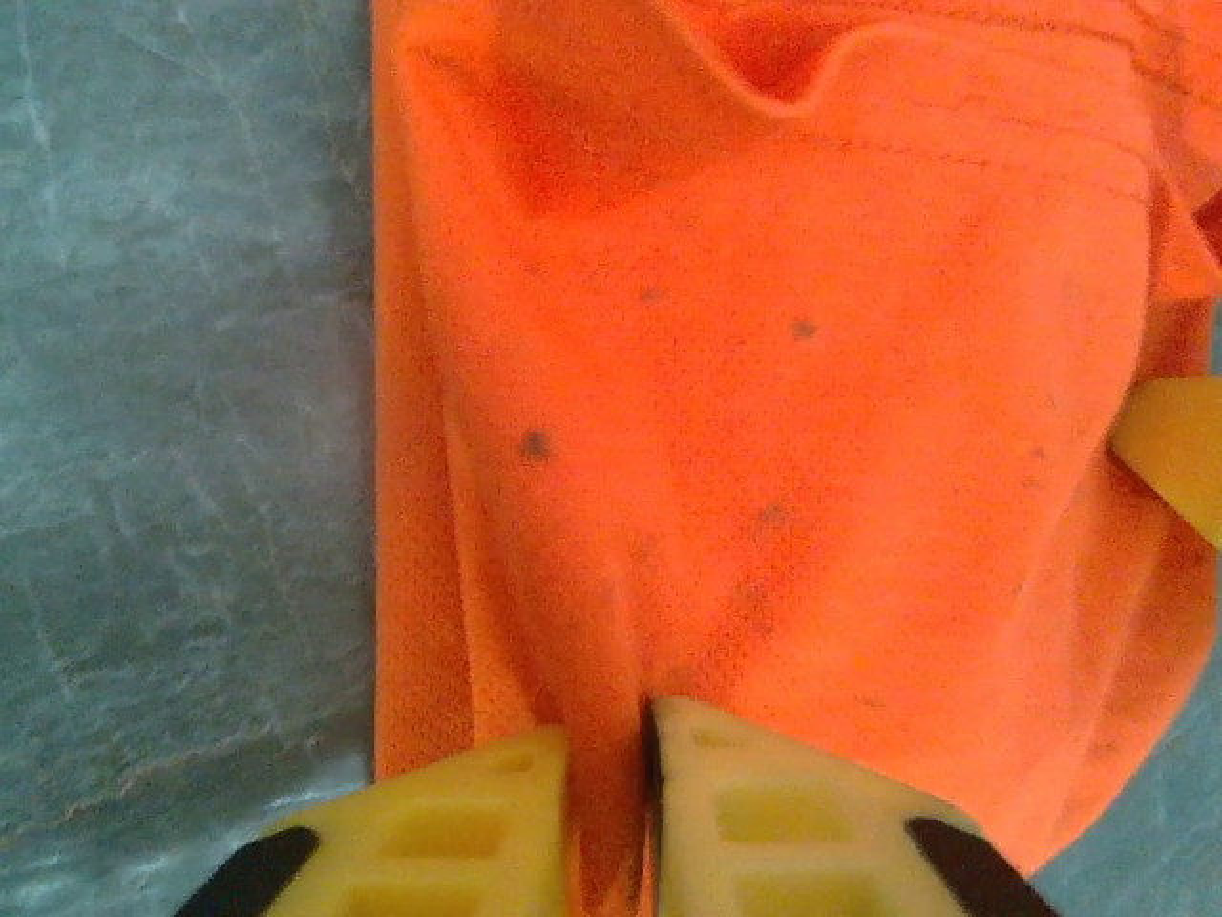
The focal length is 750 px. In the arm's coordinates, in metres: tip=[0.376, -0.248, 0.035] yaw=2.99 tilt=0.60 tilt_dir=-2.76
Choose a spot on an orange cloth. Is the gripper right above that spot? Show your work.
Orange cloth: pixel (778, 300)
Spot straight below the gripper: (611, 738)
Offset right in the picture ≈ 0.041 m
Offset up in the picture ≈ 0.055 m
Picture right, in the arm's axes = (cos(yaw), sin(yaw)) = (cos(2.99), sin(2.99)) = (-0.989, 0.151)
Picture up, in the arm's axes = (-sin(yaw), cos(yaw)) = (-0.151, -0.989)
Move = offset right × picture right + offset up × picture up = 0.041 × (-0.989, 0.151) + 0.055 × (-0.151, -0.989) = (-0.049, -0.048) m
Target = tip + move = (0.376, -0.248) + (-0.049, -0.048) = (0.327, -0.296) m
Length of the move = √((-0.049)² + (-0.048)²) = 0.069 m
Lined up (within 0.02 m)? 0.069 ≥ 0.02, so no
